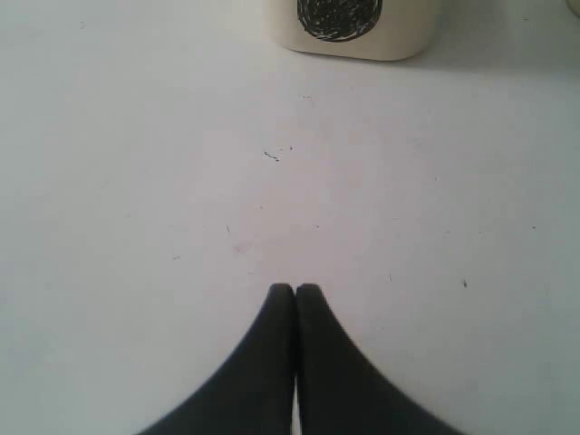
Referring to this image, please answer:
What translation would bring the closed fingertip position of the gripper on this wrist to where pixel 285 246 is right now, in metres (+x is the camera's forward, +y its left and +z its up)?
(0.147, 0.003, 0.003)

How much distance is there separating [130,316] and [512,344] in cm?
19.7

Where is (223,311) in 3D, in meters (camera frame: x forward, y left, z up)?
(0.237, 0.035, -0.060)

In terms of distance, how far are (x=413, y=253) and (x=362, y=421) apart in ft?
0.700

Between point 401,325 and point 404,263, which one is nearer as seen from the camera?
point 401,325

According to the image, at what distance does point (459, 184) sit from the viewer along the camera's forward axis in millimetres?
304

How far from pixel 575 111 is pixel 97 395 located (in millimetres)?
389

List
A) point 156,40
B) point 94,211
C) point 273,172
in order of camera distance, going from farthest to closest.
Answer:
1. point 156,40
2. point 273,172
3. point 94,211

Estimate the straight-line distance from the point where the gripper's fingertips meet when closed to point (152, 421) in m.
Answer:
0.125

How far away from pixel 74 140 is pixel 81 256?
0.354 ft

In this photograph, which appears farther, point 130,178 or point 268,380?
point 130,178

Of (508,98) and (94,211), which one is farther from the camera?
(508,98)

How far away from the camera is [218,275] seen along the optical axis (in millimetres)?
252

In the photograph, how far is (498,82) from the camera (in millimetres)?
385

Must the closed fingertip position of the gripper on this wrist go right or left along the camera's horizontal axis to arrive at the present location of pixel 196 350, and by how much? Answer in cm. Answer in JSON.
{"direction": "left", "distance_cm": 4.8}

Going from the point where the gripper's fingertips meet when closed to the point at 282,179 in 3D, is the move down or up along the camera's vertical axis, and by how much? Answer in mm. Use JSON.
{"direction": "up", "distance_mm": 44}

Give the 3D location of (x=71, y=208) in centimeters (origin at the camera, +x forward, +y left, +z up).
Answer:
(28.3, 13.7, -0.7)

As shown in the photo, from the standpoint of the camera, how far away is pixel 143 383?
21.3cm

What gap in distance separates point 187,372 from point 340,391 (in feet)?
0.544

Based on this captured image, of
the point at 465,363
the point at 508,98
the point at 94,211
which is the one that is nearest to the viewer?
the point at 465,363

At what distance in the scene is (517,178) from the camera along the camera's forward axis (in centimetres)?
30.9

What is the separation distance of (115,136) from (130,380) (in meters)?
0.184

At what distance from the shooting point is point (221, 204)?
0.288 meters

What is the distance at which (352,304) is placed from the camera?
241 mm

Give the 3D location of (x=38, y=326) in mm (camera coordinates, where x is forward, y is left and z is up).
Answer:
(231, 128, -66)

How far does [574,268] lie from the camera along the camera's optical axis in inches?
10.25

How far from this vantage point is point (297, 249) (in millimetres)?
265
